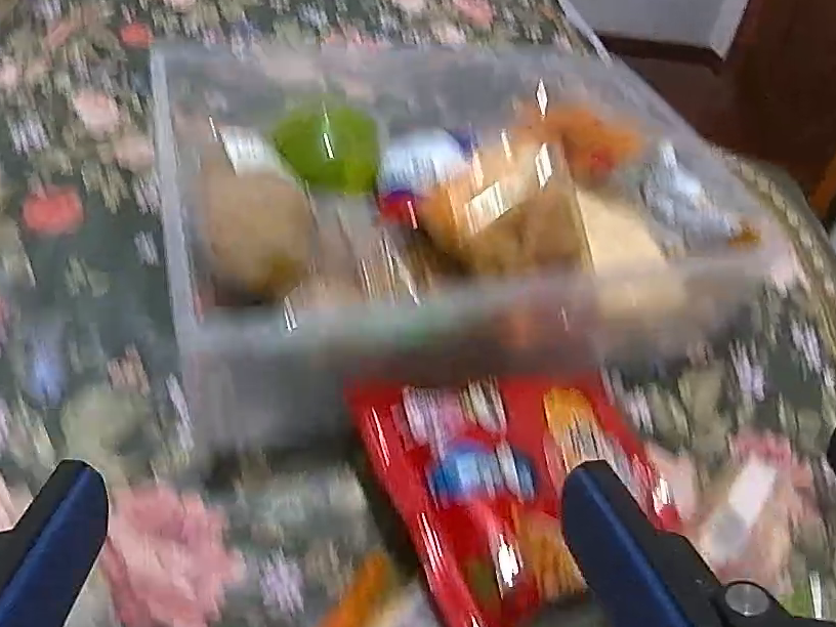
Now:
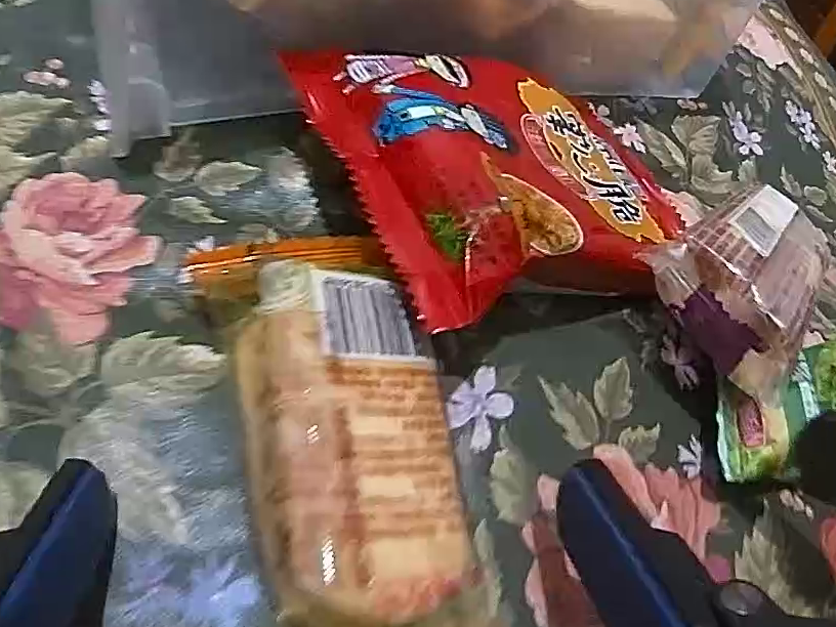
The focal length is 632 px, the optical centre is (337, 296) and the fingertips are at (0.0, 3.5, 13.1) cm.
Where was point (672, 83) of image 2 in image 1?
[682, 337]
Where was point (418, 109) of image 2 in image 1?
[464, 460]
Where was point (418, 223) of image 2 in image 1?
[461, 577]
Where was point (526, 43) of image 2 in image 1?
[554, 350]
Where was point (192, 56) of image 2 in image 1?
[265, 393]
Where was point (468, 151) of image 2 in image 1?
[503, 511]
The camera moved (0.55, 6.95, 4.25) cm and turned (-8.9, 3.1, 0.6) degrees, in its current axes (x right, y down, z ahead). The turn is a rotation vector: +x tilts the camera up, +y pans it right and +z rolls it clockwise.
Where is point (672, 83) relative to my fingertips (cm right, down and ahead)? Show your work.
Match in image 1: (682, 337)
Lens distortion: too large to triangulate
Depth by eye ≈ 23.1 cm
Right of the camera ≈ 14.3 cm
Down from the camera ≈ -9.1 cm
Offset = (right, down, depth) - fingertips = (14.3, -9.1, 23.1) - (0.0, 3.5, 13.1) = (14.3, -12.6, 10.0) cm
Is that point where the fingertips would close? no
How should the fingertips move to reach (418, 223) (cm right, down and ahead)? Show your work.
Match in image 1: (461, 577)
Lens distortion: too large to triangulate
Depth by eye ≈ 13.6 cm
Right of the camera = (x - centre x) × depth / focal length = (418 - 337) × 13.6 / 632 = 1.7 cm
Down from the camera = (y - centre y) × depth / focal length = (223 - 296) × 13.6 / 632 = -1.6 cm
Offset = (right, down, depth) - fingertips = (1.7, -1.6, 13.6) - (0.0, 3.5, 13.1) = (1.7, -5.1, 0.5) cm
Is that point where the fingertips would close? no
